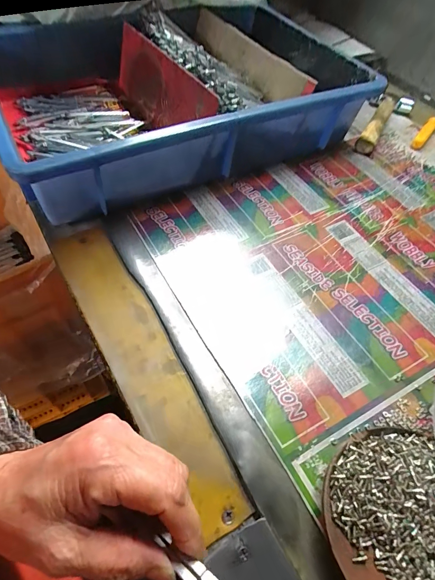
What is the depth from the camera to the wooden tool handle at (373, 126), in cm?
46.0
